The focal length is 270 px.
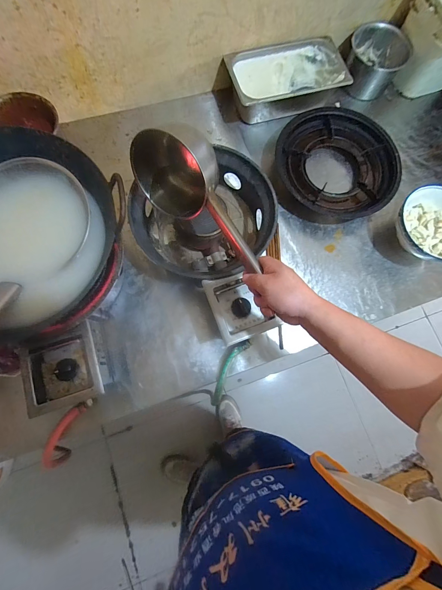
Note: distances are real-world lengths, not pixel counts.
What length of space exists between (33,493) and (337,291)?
1435mm

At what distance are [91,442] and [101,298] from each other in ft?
3.21

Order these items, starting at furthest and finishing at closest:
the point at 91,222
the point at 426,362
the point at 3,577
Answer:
the point at 3,577 > the point at 91,222 > the point at 426,362

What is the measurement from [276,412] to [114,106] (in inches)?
54.28

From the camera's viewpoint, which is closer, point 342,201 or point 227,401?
point 342,201

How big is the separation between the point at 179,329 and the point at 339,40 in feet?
3.10

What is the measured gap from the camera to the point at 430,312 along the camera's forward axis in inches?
60.23

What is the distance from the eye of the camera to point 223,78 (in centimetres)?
77.6

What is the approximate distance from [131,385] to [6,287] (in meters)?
0.31

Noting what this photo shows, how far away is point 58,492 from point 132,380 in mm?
963

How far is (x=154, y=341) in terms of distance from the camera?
636 millimetres

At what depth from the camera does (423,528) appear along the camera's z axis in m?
0.21

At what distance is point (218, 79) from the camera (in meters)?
0.79

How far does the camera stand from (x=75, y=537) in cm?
112.4

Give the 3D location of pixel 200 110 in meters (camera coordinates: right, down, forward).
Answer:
(-0.061, -0.538, 0.799)

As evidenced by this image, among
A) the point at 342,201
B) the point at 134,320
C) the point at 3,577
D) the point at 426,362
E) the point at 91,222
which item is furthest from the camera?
the point at 3,577

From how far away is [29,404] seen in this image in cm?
48.6

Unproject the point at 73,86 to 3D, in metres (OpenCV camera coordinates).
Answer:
(-0.367, -0.516, 0.679)

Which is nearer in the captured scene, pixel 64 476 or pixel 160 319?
pixel 160 319

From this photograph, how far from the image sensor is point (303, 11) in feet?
2.29

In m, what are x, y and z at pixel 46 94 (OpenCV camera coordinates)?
(-0.429, -0.490, 0.671)

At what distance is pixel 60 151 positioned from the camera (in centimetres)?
50.1

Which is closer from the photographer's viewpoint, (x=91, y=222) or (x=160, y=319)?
(x=91, y=222)
